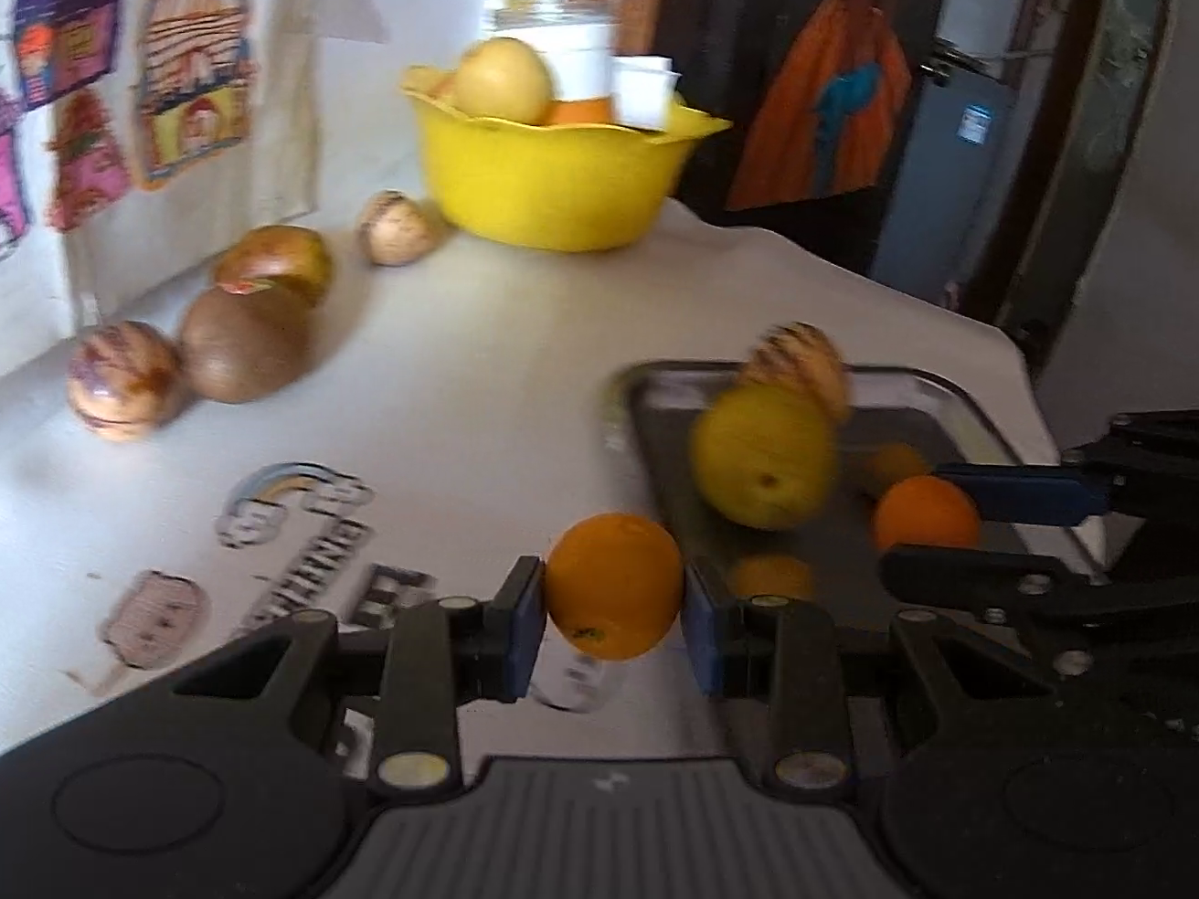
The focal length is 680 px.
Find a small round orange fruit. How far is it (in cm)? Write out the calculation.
Location: (613, 574)
Edges: (613, 513), (613, 659)
Span in the image = 659 − 513 = 146 px
Physical span ≈ 3.2 cm
Depth = focal length × physical span / span in the image = 680 × 3.2 / 146 = 14.9 cm
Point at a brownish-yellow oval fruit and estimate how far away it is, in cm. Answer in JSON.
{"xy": [126, 384], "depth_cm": 21.3}
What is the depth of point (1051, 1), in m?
1.614
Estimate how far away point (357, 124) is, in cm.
40.6
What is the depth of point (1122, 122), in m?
1.640
